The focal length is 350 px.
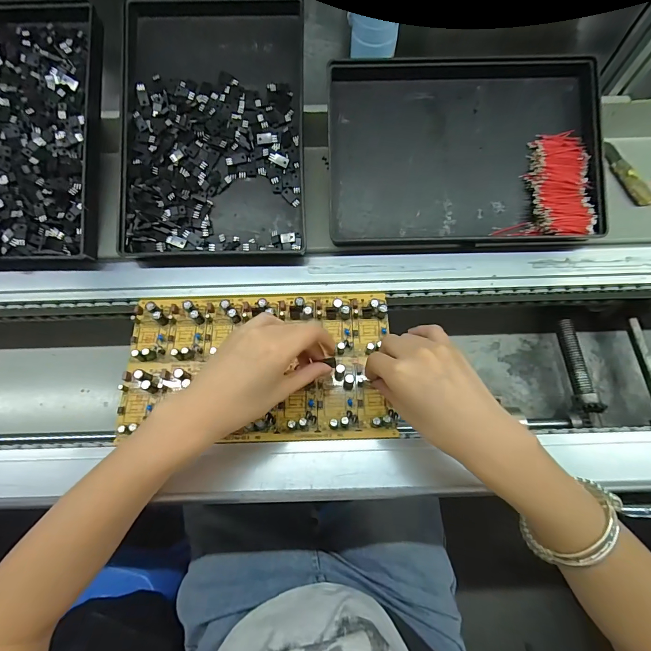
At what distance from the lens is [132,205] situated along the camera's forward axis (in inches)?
14.81

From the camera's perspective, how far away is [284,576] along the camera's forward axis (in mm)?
431

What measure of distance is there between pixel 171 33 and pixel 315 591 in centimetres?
65.7

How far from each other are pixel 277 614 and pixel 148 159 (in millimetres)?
512

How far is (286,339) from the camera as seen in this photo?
0.844 ft

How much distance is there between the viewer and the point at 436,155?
1.307 ft

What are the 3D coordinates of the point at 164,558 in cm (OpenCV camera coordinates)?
(-26.8, 38.8, 59.1)

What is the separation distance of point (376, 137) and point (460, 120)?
98mm

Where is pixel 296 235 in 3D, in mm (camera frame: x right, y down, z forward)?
(-32, -98, 385)

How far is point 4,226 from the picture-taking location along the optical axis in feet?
1.19

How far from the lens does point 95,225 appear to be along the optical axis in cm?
39.3

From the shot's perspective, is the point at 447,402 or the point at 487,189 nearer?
the point at 447,402

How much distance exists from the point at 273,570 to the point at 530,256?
480 mm

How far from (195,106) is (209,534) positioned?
557 millimetres

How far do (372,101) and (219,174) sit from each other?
19.2 cm

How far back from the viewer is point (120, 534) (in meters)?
0.28

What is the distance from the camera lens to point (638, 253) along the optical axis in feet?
1.27

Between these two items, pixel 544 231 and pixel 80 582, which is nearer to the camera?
pixel 80 582

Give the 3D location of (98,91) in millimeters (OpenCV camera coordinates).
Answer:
(-252, -259, 392)

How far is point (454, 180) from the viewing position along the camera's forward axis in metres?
0.40

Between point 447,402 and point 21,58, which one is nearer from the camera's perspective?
point 447,402
